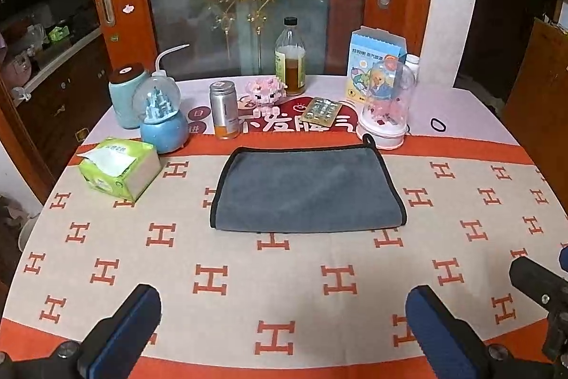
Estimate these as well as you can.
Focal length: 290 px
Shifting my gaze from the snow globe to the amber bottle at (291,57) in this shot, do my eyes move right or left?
Right.

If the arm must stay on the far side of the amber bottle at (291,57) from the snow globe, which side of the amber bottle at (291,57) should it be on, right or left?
Right.

